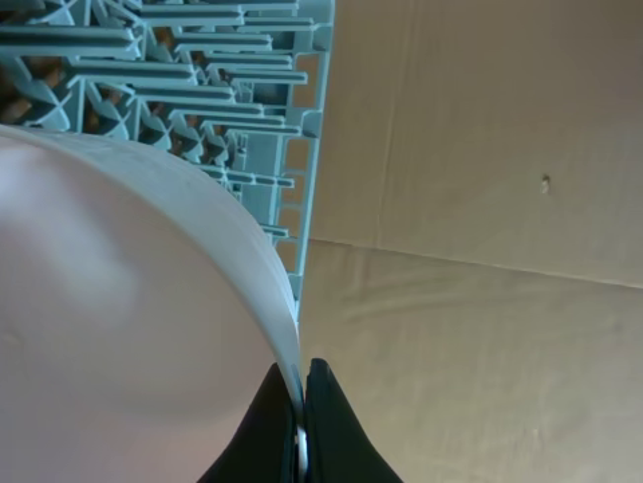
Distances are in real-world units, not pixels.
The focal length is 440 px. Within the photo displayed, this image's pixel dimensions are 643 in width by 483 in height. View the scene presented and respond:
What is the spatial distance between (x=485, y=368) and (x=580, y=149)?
29.1 cm

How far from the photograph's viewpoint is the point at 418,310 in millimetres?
593

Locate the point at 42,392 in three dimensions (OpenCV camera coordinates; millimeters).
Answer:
(-93, 50, 137)

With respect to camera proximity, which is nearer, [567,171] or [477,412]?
[567,171]

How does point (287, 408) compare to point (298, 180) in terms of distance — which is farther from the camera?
point (298, 180)

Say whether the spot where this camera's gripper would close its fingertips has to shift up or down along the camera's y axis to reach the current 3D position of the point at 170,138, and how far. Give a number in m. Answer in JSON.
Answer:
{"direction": "up", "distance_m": 0.119}

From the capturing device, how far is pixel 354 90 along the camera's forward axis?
1.907ft

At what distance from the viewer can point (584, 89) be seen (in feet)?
1.703

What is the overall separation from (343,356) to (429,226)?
219 mm

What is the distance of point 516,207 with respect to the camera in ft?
1.804

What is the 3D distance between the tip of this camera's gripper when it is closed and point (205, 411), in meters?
0.062

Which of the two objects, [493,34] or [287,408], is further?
[493,34]

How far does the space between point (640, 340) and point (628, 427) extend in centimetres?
10.9

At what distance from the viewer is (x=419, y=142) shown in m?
0.569

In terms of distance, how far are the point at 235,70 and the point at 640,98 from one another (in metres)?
0.451

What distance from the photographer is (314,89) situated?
48.3cm

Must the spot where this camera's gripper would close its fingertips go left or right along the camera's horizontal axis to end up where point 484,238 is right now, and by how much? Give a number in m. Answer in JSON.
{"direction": "right", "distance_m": 0.211}

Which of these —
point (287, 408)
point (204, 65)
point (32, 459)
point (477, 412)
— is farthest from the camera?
point (477, 412)

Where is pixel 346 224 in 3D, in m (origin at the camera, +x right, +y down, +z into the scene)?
(0.033, -0.023, 0.604)

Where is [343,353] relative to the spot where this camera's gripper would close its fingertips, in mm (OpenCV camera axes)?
(37, 125, 531)

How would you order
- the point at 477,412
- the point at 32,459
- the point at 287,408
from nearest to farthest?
the point at 287,408 → the point at 32,459 → the point at 477,412

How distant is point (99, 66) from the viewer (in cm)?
25.0

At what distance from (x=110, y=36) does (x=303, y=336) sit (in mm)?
507

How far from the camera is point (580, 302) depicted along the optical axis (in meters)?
0.544

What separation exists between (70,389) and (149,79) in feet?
0.588

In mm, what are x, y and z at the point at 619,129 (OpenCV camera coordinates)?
(338, -127, 515)

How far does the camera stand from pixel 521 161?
542 millimetres
